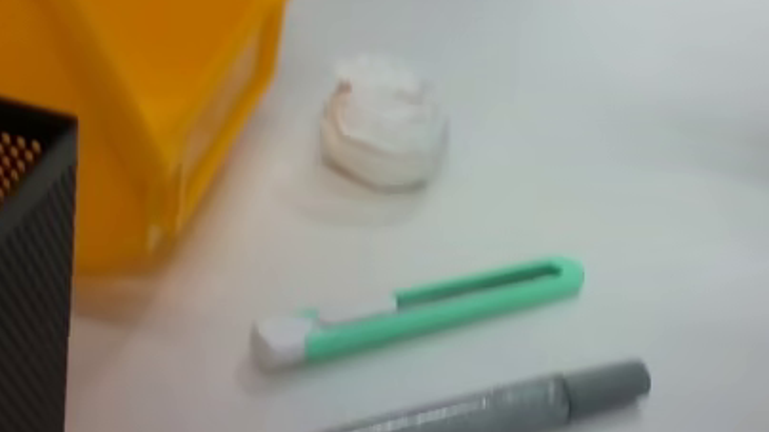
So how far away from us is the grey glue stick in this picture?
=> Approximately 0.329 m.
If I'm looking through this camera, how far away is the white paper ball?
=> Approximately 0.442 m.
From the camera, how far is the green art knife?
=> Approximately 0.376 m.
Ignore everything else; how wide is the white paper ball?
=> Approximately 0.050 m.
